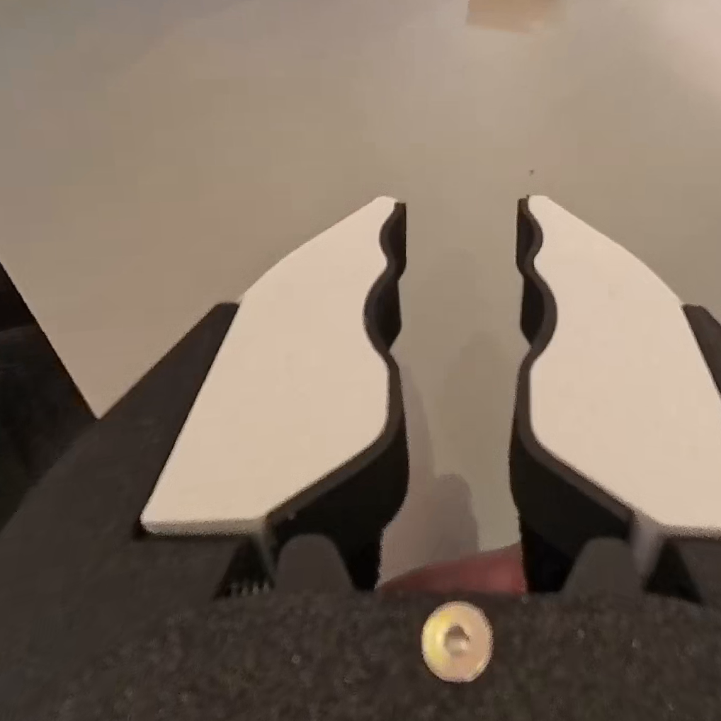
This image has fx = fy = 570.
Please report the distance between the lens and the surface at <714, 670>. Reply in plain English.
The camera is 4.9 cm from the surface at <714, 670>.

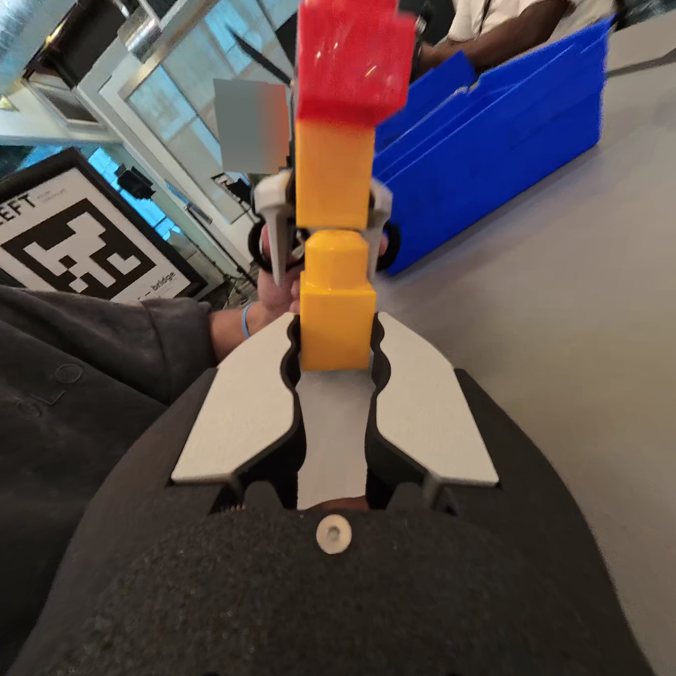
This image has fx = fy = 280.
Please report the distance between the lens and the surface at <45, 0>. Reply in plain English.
The camera is 216.2 cm from the surface at <45, 0>.

